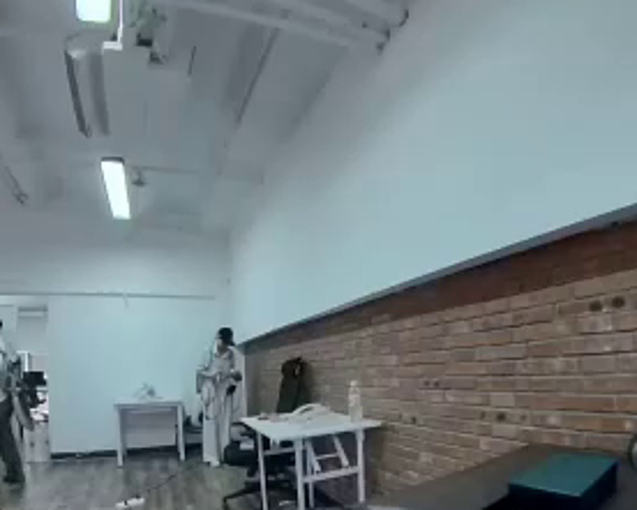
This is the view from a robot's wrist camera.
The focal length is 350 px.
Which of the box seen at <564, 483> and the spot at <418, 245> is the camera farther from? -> The spot at <418, 245>
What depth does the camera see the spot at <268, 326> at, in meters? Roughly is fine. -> 3.03 m
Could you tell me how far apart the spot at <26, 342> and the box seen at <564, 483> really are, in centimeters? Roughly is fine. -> 506 cm
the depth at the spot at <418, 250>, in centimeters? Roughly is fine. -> 141 cm
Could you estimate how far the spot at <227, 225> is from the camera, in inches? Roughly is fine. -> 185 in
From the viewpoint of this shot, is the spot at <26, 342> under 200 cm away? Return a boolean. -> False
